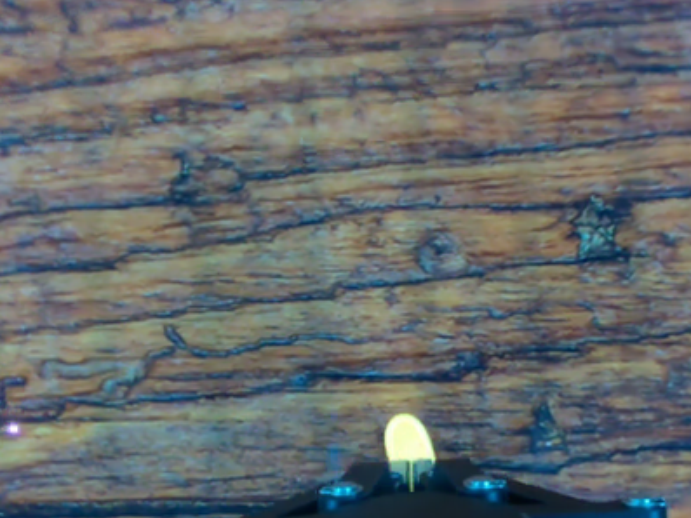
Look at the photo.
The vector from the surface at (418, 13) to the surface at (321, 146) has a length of 2.4 inches.
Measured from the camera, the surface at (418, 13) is 11.3 inches away.
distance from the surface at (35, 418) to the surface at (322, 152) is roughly 5.8 inches
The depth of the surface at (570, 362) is 11.5 inches.
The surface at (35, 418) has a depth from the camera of 12.1 inches.
